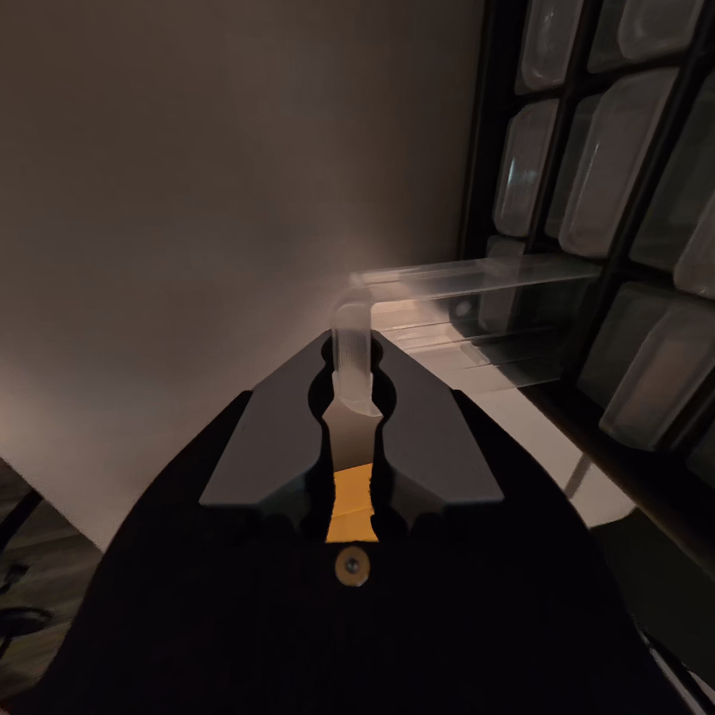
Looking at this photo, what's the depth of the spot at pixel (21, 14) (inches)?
4.9 in

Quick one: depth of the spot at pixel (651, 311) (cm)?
10.5 cm

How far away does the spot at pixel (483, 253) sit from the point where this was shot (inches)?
7.8 in

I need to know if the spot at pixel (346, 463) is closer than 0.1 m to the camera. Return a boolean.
false

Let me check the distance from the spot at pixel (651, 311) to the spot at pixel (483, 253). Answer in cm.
11.0 cm

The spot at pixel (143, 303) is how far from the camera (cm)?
19.3 cm

